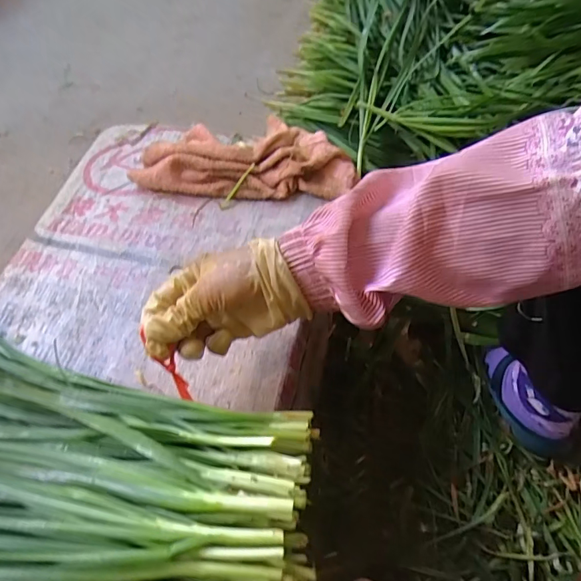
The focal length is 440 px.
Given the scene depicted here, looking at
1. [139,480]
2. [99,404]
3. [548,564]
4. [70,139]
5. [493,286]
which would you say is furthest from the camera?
[70,139]

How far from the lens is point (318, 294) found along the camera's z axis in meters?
0.318

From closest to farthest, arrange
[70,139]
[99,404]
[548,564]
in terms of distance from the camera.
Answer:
1. [99,404]
2. [548,564]
3. [70,139]

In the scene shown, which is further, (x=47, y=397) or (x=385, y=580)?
(x=385, y=580)

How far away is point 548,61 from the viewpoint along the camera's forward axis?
0.527 meters

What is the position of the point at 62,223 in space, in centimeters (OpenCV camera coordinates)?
(-25.8, -7.5, 49.8)

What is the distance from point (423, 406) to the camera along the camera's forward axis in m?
0.597

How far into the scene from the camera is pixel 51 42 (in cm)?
100.8

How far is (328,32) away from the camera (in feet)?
2.046

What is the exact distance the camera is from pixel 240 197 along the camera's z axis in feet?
1.644

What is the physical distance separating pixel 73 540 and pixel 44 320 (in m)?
0.257

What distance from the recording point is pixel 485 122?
0.503 meters

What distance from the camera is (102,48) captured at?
103.8 centimetres

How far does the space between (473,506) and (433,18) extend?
2.076 ft

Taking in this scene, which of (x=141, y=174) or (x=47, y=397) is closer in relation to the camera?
(x=47, y=397)

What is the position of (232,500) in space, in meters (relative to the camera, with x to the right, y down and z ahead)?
(-0.032, 0.116, 0.244)

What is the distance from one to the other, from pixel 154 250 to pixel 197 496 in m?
0.288

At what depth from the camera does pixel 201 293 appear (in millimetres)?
311

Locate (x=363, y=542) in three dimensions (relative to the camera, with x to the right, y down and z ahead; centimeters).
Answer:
(8.8, 30.6, 53.5)

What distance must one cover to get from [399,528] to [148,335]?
413mm

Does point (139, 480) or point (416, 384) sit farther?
point (416, 384)

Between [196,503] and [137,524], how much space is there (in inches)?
1.33

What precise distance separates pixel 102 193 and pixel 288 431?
365 millimetres
